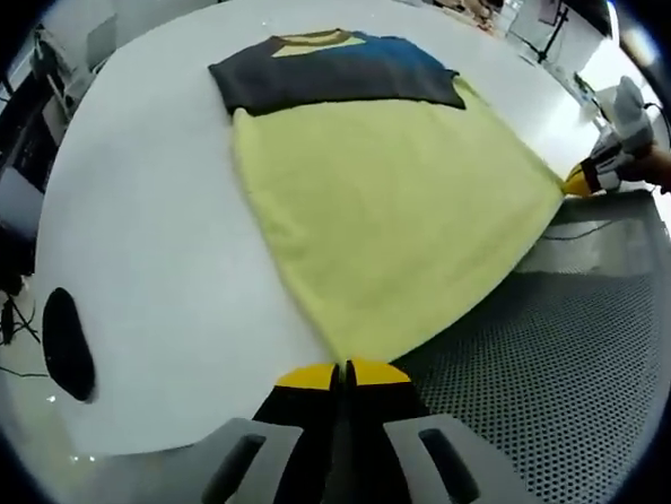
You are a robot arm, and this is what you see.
Q: Is the point at (468,188) nearer the camera than the white table located at (146,210), or is it the reverse?
A: Going with the white table located at (146,210).
Q: Tell me how far into the scene the yellow garment located at (383,199) sits, measured from the camera.
A: It's roughly 0.170 metres from the lens.
Q: distance camera the point at (252,114)
A: Looks like 0.187 metres.
Q: is the point at (395,163) closer than 0.4 metres to the camera
True or false?
A: True
Q: What is the Euclidean distance between the yellow garment located at (383,199) and the white table located at (146,210)?
A: About 0.191 metres, straight-line.
Q: 0.2 metres — is the point at (170,373) closer than that to the camera? True or false?
A: True
Q: Is it the point at (288,64) or the point at (232,285) that's farther from the camera?
A: I'd go with the point at (288,64).
Q: For this image, determine the depth of the point at (247,176).
A: 0.166 metres or so.
